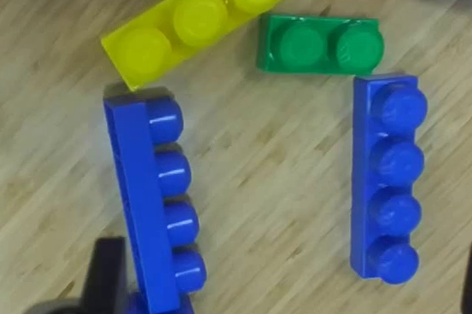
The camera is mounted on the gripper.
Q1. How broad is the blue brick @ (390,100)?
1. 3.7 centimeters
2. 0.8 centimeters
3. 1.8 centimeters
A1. 1.

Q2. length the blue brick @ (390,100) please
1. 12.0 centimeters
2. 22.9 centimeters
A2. 1.

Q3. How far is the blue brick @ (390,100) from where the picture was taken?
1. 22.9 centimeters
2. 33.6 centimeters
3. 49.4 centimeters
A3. 2.

